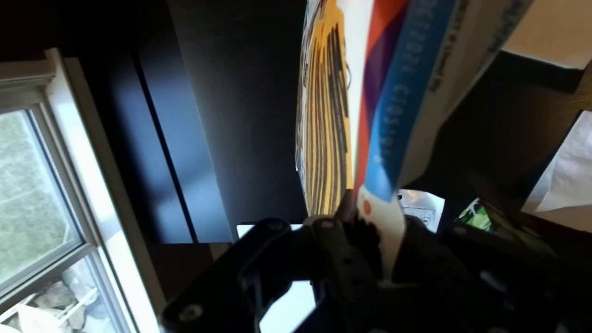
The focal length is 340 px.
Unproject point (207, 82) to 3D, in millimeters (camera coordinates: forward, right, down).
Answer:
(558, -150, -142)

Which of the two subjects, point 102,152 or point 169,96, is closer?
point 169,96

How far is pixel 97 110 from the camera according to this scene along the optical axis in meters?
0.98

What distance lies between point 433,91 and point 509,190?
49.1 cm

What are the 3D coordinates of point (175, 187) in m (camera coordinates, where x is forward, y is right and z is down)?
(1.004, -0.363, 0.054)

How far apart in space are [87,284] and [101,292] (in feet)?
0.19

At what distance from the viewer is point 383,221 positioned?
0.375 ft

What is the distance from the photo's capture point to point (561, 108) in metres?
0.45

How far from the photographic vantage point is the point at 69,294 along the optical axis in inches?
44.42

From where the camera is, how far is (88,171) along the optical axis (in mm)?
1011

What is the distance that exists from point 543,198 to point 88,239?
3.954 feet

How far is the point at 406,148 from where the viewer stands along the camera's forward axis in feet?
0.34

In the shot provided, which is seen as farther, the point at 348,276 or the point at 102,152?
the point at 102,152

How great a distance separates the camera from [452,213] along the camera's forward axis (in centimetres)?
53.5

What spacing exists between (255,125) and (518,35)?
373 mm

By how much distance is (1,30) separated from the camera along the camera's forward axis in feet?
2.57

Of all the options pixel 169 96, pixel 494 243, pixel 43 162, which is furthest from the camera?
pixel 43 162

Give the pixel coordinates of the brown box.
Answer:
(326,138)
